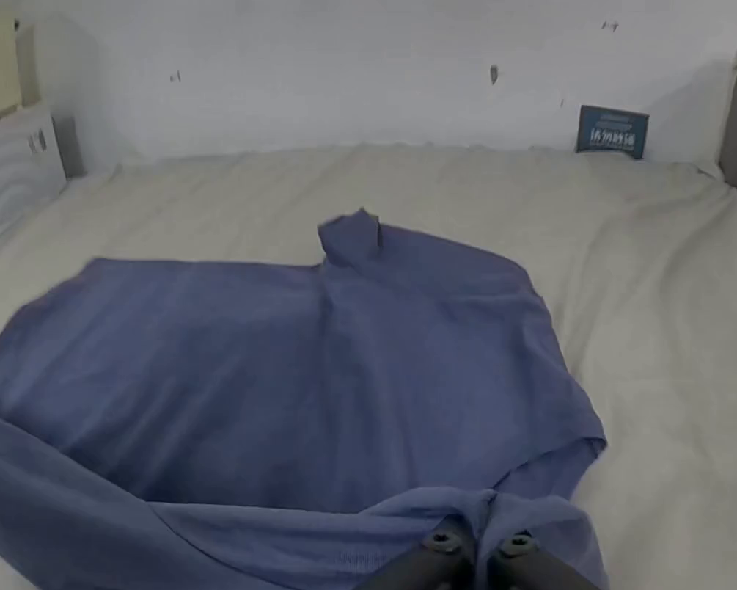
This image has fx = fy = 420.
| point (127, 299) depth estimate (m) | 0.450 |
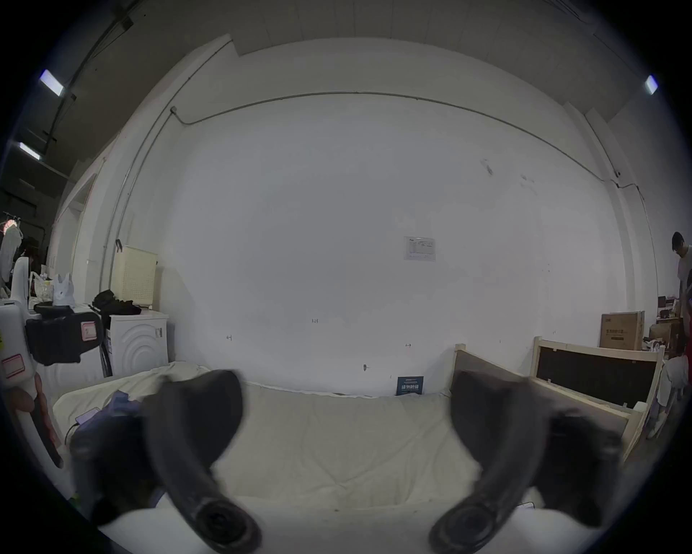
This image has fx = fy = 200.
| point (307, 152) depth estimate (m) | 1.471 |
